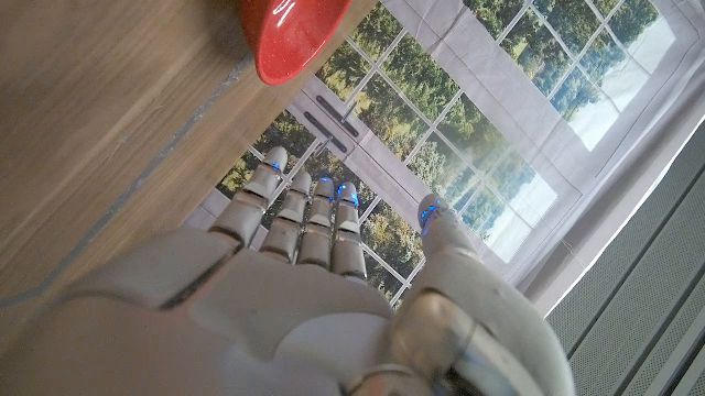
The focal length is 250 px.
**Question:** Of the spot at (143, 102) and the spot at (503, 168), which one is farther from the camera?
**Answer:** The spot at (503, 168).

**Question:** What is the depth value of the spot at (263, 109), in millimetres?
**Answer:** 462 mm.

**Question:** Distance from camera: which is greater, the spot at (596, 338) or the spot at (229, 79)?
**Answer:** The spot at (596, 338).

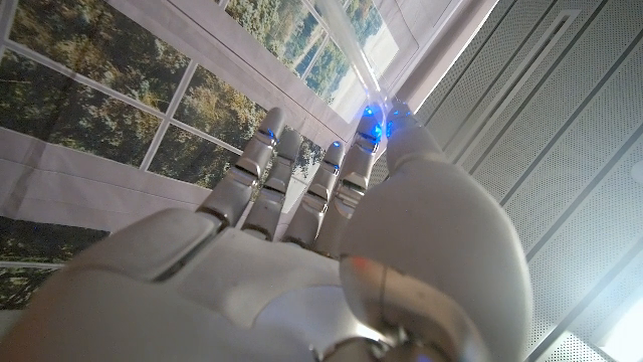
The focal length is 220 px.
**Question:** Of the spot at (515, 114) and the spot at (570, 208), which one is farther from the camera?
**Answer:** The spot at (515, 114).

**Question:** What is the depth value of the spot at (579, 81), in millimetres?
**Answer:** 1004 mm.

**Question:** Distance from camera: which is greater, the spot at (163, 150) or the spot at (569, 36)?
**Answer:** The spot at (569, 36).

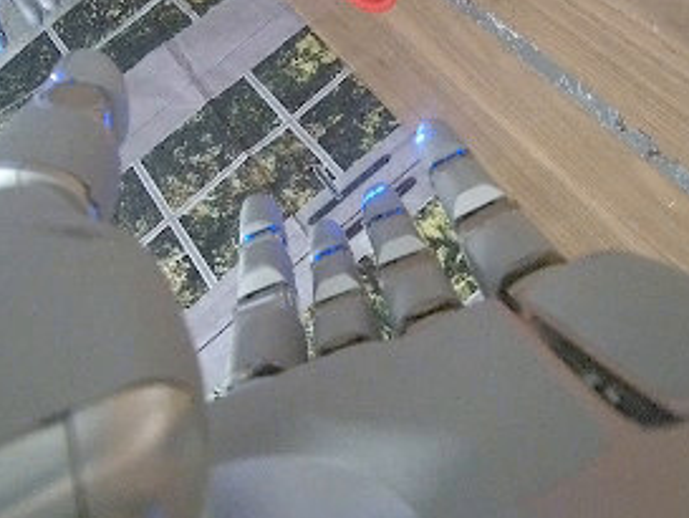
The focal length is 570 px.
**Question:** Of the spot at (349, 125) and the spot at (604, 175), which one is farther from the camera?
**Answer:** The spot at (349, 125).

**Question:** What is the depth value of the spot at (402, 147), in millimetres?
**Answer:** 688 mm.

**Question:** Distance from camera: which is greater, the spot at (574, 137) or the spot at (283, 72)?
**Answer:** The spot at (283, 72).

